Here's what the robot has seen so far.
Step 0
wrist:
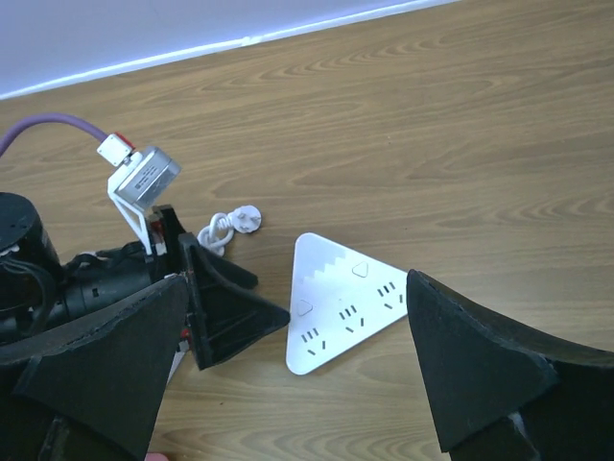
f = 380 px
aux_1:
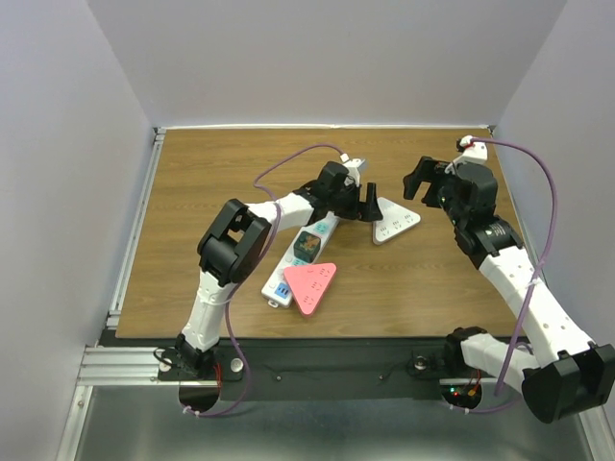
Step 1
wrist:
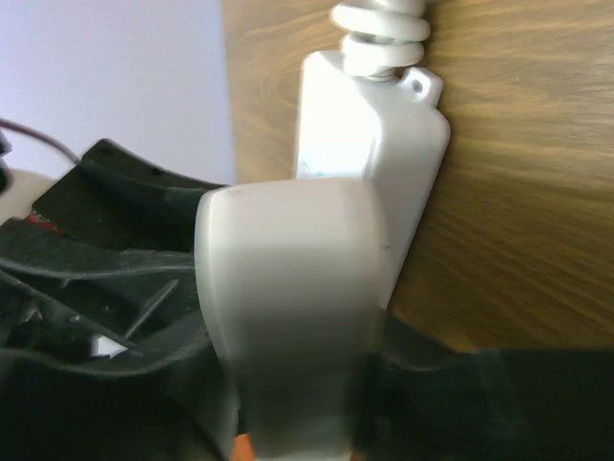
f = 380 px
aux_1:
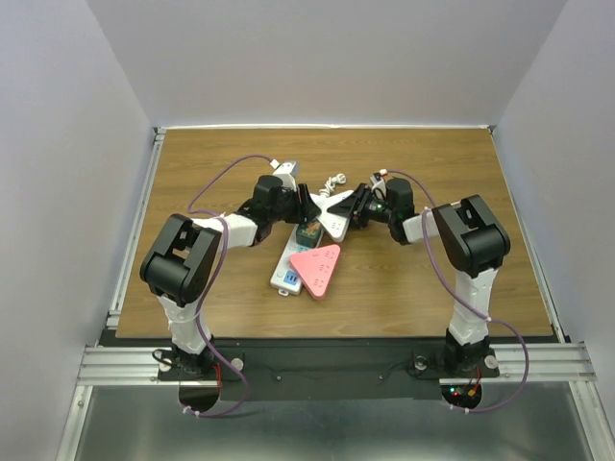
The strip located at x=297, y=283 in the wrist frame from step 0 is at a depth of 36.5 cm.
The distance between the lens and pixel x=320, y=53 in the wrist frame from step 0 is 51.1 cm.
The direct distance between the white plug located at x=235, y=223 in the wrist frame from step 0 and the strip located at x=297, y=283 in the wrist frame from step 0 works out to 11.5 cm.
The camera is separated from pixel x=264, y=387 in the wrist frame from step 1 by 8.2 cm.
